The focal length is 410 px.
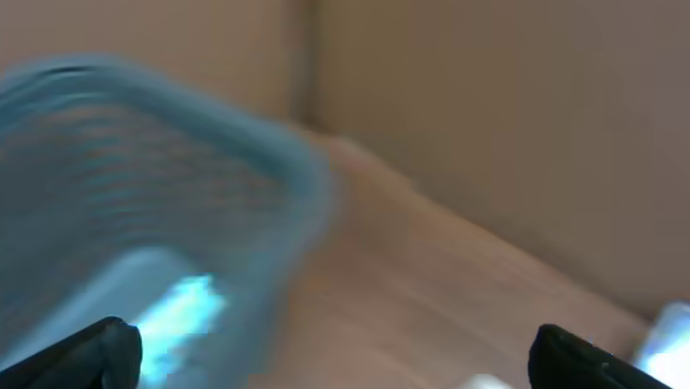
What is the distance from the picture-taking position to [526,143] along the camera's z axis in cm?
55.8

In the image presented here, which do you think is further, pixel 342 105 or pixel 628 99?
pixel 342 105

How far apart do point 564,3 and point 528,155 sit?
194 millimetres

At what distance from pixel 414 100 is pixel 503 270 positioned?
287 mm

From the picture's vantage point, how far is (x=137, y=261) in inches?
19.14

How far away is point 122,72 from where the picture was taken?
0.351 meters

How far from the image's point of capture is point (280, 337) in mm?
493

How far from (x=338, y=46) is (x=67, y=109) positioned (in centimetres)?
45.9

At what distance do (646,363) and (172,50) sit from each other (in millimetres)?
696

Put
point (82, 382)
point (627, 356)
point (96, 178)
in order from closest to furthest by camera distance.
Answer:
point (82, 382), point (96, 178), point (627, 356)

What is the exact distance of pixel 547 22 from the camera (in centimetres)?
46.1

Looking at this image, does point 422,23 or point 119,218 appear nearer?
point 119,218

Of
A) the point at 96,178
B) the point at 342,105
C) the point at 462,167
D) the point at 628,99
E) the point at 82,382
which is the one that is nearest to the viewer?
the point at 82,382

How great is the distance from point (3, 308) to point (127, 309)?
112 mm

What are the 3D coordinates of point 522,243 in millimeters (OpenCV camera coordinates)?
(267, 75, 629)

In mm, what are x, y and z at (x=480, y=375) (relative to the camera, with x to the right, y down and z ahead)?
(160, 214, 487)

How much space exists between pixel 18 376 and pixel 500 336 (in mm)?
545

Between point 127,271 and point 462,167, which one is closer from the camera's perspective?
point 127,271

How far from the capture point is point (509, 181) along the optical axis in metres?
0.610

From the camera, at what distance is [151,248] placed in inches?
19.36

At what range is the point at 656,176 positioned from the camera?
467 mm

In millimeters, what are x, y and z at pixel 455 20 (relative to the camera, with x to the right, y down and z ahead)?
(142, -224, 536)

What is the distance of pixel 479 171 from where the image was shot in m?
0.638
